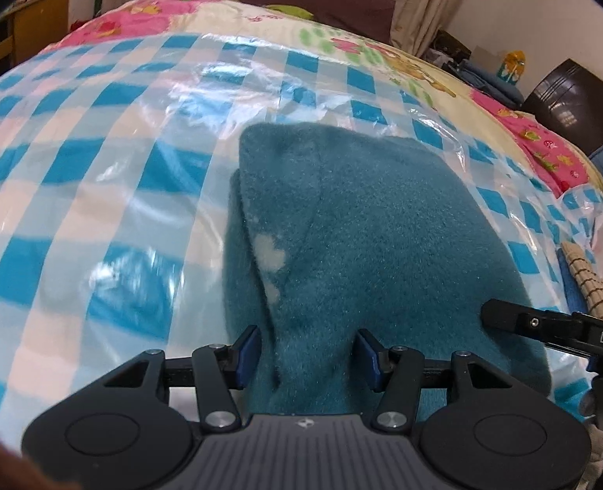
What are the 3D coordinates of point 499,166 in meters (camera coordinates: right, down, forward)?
(0.424, -0.177, 0.510)

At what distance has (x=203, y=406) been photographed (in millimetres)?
61

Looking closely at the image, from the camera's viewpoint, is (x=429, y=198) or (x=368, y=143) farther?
(x=368, y=143)

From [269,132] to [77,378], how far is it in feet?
0.659

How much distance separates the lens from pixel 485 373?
0.072 metres

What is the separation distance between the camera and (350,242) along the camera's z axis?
153 millimetres

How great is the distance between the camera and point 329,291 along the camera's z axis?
0.455 ft

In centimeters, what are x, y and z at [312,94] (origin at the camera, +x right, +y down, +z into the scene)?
(1.5, -22.7, 40.1)

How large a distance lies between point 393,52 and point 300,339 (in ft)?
3.966

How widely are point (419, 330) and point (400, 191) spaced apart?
0.291ft

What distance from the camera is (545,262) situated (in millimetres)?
342

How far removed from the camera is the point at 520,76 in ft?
4.131

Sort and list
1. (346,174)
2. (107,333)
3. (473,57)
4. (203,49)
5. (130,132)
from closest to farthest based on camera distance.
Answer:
(107,333) < (346,174) < (130,132) < (203,49) < (473,57)

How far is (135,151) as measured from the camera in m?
0.222

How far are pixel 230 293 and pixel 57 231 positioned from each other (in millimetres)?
151

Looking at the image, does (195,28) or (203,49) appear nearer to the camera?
(203,49)

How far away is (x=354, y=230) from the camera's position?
15.7 centimetres

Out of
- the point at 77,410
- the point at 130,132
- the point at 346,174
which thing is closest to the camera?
the point at 77,410

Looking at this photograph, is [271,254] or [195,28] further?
[195,28]

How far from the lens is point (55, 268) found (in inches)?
5.87

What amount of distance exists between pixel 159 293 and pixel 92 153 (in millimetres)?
161

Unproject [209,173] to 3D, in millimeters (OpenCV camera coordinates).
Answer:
(-77, -61, 234)

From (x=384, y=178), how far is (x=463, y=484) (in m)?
0.177
